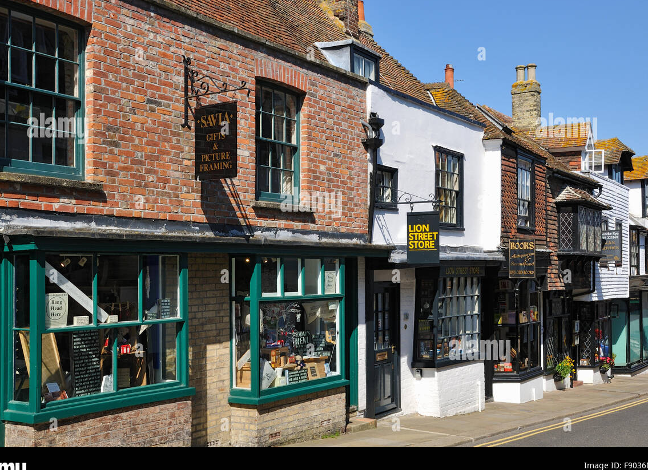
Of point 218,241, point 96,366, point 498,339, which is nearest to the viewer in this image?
point 96,366

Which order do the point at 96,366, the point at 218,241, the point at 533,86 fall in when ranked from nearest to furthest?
the point at 96,366, the point at 218,241, the point at 533,86

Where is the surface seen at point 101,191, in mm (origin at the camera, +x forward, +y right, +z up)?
(8430, -2736, 531)

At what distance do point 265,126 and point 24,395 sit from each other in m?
5.80

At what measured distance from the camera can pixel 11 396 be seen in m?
7.52

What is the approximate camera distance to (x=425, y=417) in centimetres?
1550

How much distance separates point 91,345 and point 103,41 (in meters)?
3.75

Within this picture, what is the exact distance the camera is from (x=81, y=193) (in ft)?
26.9

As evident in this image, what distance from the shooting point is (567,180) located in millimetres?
23063

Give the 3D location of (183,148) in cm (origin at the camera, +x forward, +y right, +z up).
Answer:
(967, -198, 122)

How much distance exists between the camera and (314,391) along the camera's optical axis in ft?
38.3

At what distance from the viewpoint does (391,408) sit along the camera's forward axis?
48.6 ft

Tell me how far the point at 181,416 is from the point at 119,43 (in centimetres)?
498

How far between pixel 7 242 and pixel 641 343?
3088cm

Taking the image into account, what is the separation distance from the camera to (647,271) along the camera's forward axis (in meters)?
32.6

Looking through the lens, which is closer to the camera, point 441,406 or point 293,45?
point 293,45

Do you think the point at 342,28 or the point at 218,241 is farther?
the point at 342,28

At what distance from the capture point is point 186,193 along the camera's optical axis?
966 cm

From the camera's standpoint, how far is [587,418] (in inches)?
655

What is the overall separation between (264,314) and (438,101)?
1046cm

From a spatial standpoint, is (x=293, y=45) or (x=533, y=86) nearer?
(x=293, y=45)

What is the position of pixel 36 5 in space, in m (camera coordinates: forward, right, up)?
(7.76, -3.28, 2.62)

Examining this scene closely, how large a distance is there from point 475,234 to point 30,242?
12.4 m
